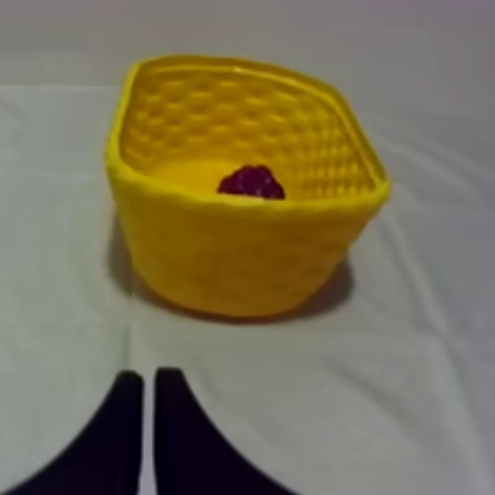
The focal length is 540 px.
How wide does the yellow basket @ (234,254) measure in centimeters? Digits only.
15.9
